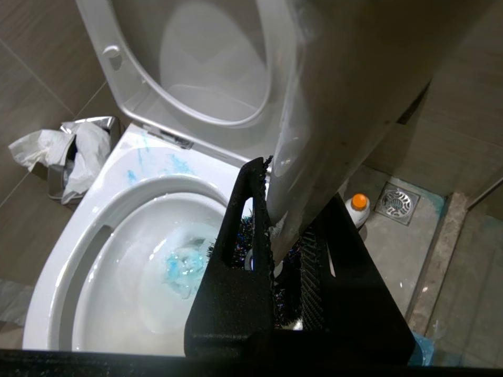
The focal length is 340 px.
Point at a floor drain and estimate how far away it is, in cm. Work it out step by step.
Pixel: (398, 201)
Opposite edges: (380, 196), (413, 210)
Size in the image = √((413 - 380)² + (210 - 196)²) = 36 px
Actual size ≈ 9.9 cm
Distance = focal length × actual size / size in the image = 340 × 9.9 / 36 = 93.5 cm
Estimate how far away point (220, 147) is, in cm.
56.1
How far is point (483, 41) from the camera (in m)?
0.571
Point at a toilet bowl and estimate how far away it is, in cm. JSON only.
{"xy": [195, 53], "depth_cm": 45.5}
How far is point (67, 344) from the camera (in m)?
0.547
